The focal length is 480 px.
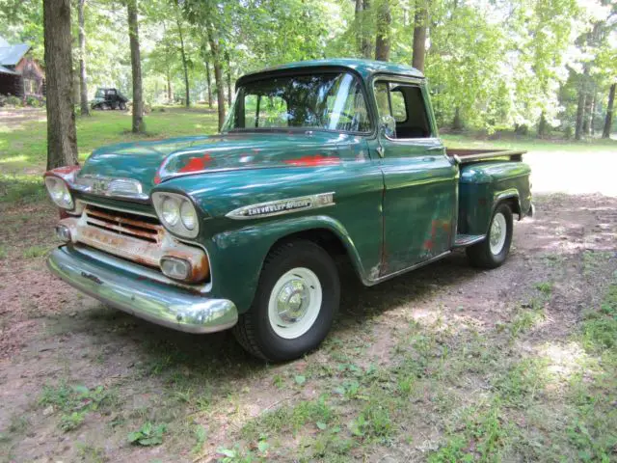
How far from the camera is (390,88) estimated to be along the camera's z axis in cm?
407

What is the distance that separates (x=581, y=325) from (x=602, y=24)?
1347 inches

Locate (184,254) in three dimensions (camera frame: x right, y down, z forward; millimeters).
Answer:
(-689, 126, 2674)

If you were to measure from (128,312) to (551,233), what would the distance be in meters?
6.08

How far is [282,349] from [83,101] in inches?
1001

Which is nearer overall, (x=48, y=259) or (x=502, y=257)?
(x=48, y=259)

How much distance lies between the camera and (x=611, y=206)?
344 inches

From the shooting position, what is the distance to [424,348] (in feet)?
11.1

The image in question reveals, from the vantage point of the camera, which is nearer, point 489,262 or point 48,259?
point 48,259

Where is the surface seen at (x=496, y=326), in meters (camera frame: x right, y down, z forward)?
(1.49, 0.75, 3.79)

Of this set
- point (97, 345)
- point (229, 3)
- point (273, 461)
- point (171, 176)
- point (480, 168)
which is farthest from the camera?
point (229, 3)

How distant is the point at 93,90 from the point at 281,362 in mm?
52085

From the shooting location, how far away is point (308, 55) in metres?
8.52

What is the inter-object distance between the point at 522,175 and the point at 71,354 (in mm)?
4926

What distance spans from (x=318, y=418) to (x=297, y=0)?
815cm

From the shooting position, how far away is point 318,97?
3799 mm

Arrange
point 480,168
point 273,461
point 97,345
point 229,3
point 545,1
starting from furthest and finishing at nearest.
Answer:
point 545,1 → point 229,3 → point 480,168 → point 97,345 → point 273,461

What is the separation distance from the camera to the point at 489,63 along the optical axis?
1205cm

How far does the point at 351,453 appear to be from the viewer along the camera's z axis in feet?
7.74

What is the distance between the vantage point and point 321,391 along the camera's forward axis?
114 inches

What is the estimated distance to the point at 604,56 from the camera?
12.9 m

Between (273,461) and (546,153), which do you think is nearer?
(273,461)

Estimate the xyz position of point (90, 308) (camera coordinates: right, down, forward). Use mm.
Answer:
(-1884, 661, 4148)
